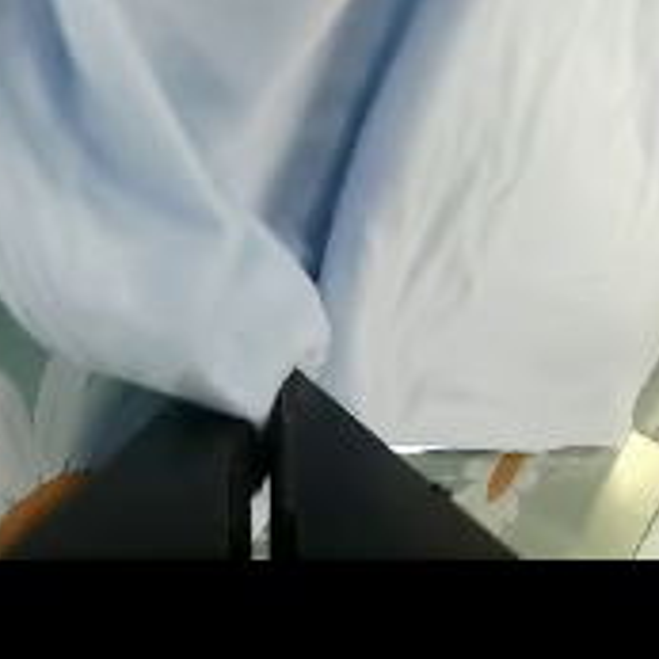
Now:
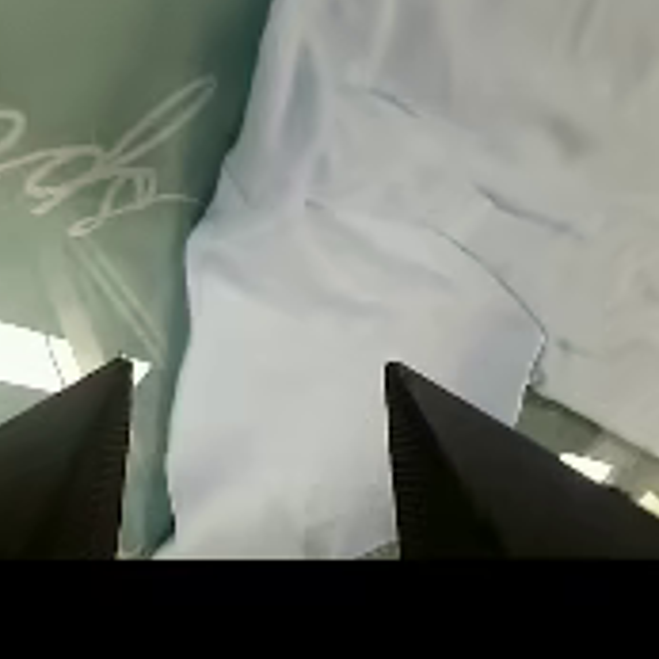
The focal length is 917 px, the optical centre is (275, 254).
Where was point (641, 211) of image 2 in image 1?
[376, 302]
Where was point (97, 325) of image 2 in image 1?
out of view
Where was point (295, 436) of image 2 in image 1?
out of view
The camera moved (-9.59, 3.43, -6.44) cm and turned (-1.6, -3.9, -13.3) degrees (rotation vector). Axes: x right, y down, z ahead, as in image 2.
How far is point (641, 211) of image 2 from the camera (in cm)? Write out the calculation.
Same point in image 1: (376, 302)
Lens distortion: small
With the camera's turn undone = (376, 302) rotated by (1.6, 3.9, 13.3) degrees = (428, 306)
Disparity in x = 428 - 641 = -213 px
Pixels from centre = 428 - 275 = 153 px
Depth = (focal length * move right - pixels from centre * move ahead) / disparity = (917 * (-9.59) - 153 * (-6.44)) / (-213) = (-8794.03 - (-985.32)) / (-213) = -7808.71 / (-213) = 36.7 cm
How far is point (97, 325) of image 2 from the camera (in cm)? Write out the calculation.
Same point in image 1: out of view, so can't triangulate
Depth by eye ~ 22.0 cm
